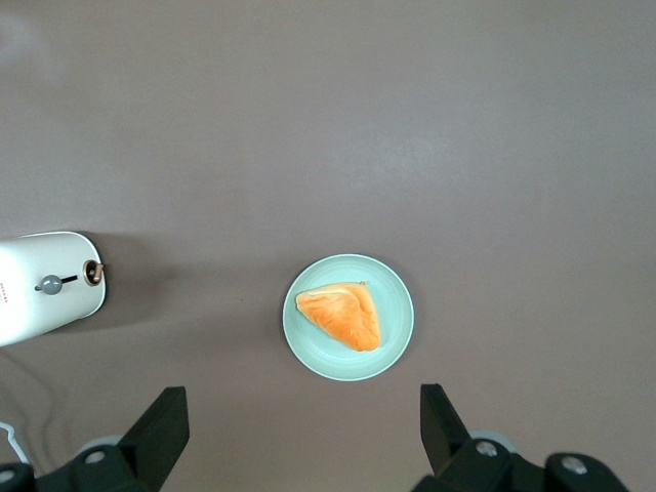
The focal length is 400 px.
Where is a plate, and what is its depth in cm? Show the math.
Pixel: (394, 330)
Endpoints: (283, 317), (413, 317)
Apparent size = 413 − 283 = 130 px
Physical size ≈ 20.1 cm
Distance = focal length × physical size / apparent size = 400 × 20.1 / 130 = 61.8 cm
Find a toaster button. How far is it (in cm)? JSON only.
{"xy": [48, 284], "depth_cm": 47.8}
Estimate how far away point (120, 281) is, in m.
0.62
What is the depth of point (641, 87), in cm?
58.5
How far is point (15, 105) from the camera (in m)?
0.59
